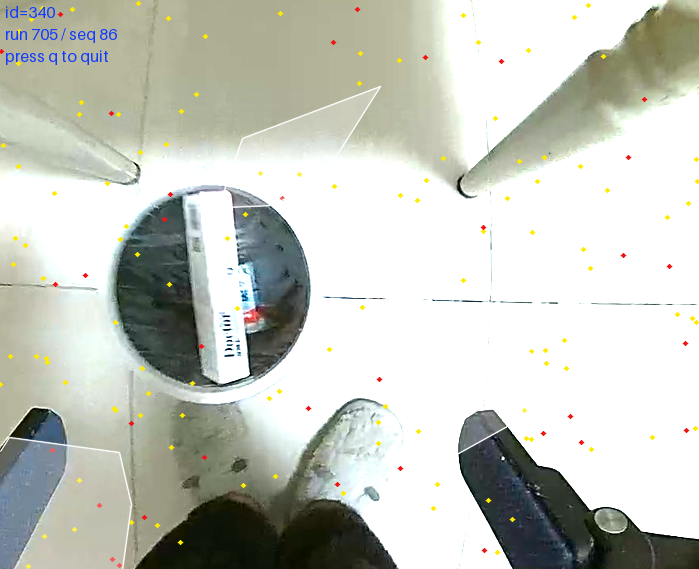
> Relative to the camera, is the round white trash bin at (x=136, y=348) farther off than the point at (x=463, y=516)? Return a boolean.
False
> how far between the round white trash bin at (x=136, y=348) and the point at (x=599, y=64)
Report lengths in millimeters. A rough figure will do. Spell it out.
Five hundred thirty-six millimetres
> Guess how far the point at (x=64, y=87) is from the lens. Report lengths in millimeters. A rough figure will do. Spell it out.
Seven hundred thirty-five millimetres
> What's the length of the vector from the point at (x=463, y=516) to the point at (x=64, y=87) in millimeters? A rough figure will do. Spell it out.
One thousand thirty-seven millimetres
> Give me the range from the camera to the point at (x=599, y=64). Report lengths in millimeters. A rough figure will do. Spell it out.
Three hundred thirty-five millimetres
